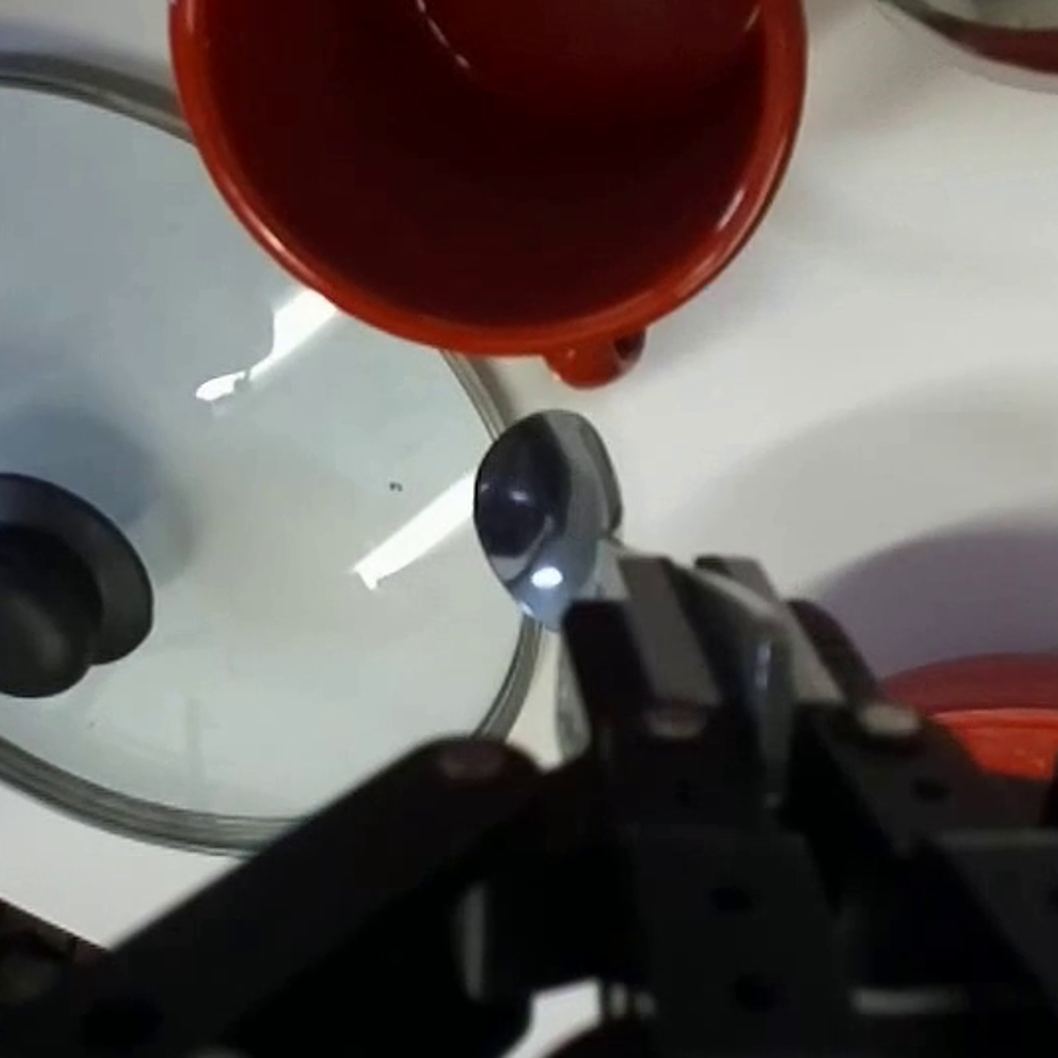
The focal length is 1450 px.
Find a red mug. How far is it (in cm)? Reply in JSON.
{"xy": [492, 12], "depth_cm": 27.8}
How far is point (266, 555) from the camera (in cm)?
38.6
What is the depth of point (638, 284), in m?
0.220
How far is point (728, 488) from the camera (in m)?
0.335
